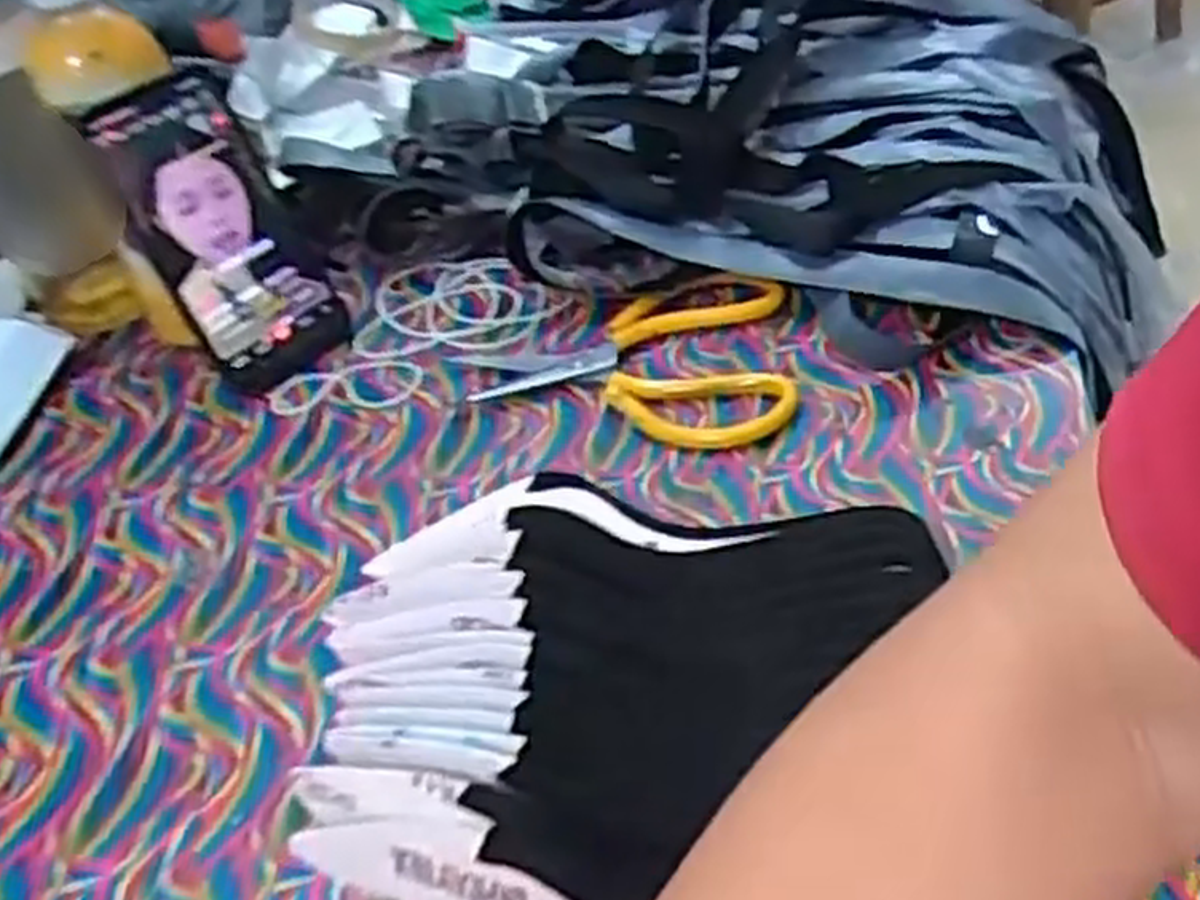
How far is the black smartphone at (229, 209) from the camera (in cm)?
66.2
